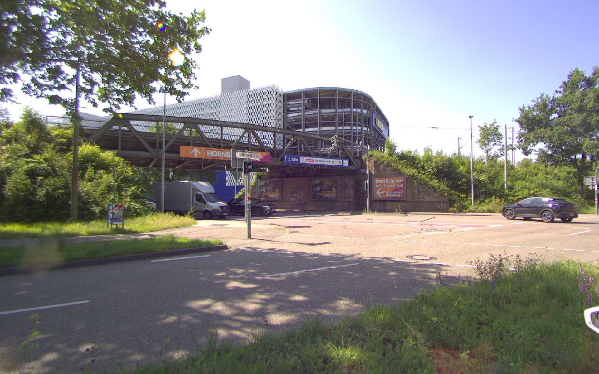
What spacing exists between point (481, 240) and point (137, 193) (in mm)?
21601

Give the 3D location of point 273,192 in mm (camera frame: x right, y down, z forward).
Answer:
(-4019, 471, 43085)

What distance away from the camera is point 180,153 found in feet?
91.8

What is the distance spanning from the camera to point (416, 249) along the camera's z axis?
8.97 meters

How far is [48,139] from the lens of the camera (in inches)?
839

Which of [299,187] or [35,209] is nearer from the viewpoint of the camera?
[35,209]

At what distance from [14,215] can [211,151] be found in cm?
1554

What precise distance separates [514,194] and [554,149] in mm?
25766

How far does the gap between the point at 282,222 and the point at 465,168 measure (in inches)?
1177

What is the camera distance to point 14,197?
15535 mm

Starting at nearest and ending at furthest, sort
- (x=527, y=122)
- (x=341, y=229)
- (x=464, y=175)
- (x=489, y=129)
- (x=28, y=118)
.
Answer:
1. (x=341, y=229)
2. (x=28, y=118)
3. (x=464, y=175)
4. (x=489, y=129)
5. (x=527, y=122)

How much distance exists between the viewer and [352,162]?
1521 inches

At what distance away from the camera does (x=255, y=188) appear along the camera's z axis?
4410 cm

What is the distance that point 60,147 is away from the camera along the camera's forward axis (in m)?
21.7

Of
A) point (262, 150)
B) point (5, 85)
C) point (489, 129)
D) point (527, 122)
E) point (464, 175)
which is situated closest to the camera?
point (5, 85)

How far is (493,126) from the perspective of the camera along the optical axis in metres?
43.4

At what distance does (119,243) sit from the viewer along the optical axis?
9.15 meters

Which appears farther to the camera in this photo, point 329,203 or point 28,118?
point 329,203

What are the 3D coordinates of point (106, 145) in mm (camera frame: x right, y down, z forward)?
(-17050, -3712, 26844)

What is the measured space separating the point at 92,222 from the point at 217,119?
56.3 ft

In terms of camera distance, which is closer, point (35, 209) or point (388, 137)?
point (35, 209)

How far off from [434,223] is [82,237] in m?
17.1

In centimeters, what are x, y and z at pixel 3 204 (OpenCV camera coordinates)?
(-1485, 72, 1531)
